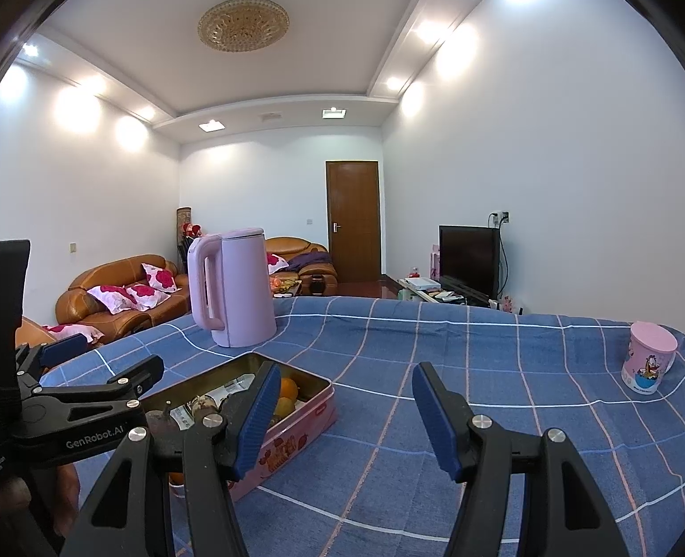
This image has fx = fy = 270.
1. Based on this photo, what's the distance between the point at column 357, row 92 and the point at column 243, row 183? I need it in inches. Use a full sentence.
The real-world distance between the point at column 357, row 92 and the point at column 243, row 183 is approximately 90.8 inches.
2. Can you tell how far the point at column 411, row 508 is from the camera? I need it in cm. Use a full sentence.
The distance from the camera to the point at column 411, row 508 is 15.0 centimetres.
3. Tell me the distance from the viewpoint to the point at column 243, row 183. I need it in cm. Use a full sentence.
The point at column 243, row 183 lies at roughly 411.4 centimetres from the camera.
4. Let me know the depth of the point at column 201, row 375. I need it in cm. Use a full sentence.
Seen from the camera, the point at column 201, row 375 lies at a depth of 28.8 centimetres.
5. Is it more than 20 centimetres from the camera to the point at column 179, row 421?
Yes
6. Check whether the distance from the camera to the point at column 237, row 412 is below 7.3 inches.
Yes
